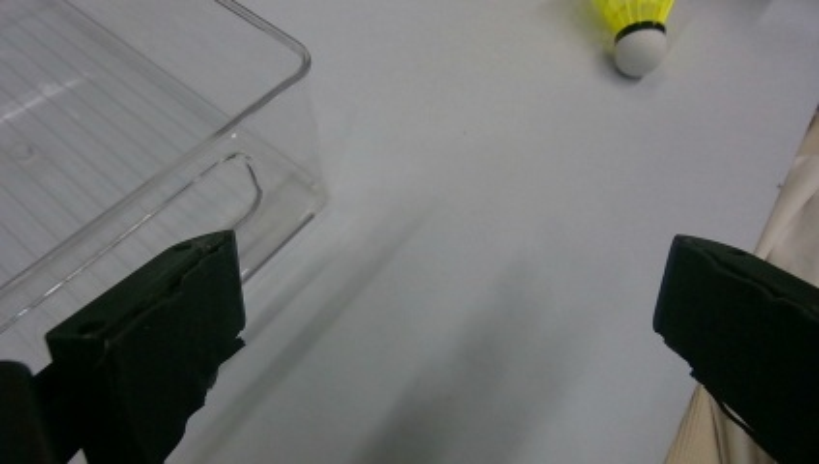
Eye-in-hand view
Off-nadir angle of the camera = 28 degrees
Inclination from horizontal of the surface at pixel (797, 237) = 24 degrees
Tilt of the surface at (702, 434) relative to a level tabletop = 2 degrees
